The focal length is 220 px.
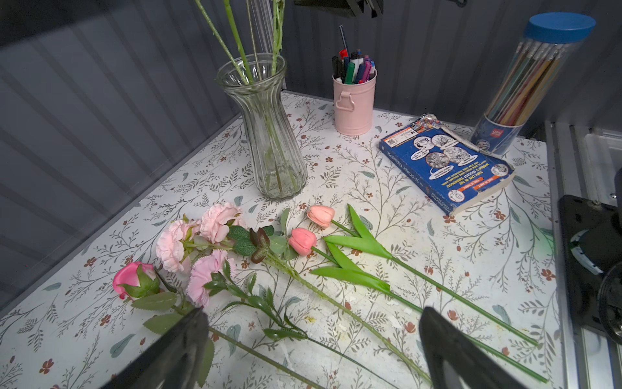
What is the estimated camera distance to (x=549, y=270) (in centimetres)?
29.6

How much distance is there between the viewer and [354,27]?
527 mm

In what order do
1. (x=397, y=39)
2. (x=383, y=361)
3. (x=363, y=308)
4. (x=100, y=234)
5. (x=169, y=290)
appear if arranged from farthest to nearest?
(x=397, y=39) > (x=100, y=234) > (x=169, y=290) > (x=363, y=308) > (x=383, y=361)

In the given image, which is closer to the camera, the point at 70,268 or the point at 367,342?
the point at 367,342

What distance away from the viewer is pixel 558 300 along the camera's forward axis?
27.3 cm

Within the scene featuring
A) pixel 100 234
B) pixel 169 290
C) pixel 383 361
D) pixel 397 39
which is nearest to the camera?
pixel 383 361

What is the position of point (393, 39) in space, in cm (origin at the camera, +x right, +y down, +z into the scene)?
(19.2, -33.6, 50.6)

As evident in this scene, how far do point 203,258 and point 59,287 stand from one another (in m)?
0.286

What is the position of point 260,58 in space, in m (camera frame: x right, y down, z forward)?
(-0.072, -0.180, 0.310)

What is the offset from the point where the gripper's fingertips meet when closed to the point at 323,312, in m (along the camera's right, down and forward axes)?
(0.016, 0.101, 0.201)

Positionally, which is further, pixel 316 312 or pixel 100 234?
pixel 100 234

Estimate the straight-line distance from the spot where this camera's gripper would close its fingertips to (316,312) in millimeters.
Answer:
226

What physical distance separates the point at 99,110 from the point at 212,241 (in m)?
0.326

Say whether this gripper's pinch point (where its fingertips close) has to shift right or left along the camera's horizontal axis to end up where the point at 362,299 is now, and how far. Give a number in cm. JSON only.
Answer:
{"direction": "right", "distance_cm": 7.1}

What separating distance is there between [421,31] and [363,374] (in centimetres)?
59.5

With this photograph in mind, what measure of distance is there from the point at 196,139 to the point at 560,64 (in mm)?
710

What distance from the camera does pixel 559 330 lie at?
25.6 cm

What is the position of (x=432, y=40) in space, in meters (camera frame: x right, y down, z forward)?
(0.264, -0.311, 0.471)

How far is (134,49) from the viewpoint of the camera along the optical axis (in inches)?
16.43

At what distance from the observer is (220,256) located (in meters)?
0.325

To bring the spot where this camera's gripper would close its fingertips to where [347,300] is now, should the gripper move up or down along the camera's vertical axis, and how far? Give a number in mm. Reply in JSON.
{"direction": "down", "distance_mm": 88}

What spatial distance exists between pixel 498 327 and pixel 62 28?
2.400 feet

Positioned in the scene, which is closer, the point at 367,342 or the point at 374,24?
the point at 367,342

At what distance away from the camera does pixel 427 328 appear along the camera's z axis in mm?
88

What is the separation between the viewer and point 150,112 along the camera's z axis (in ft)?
1.551

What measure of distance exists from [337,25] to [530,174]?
511 millimetres

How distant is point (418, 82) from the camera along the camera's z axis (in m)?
0.542
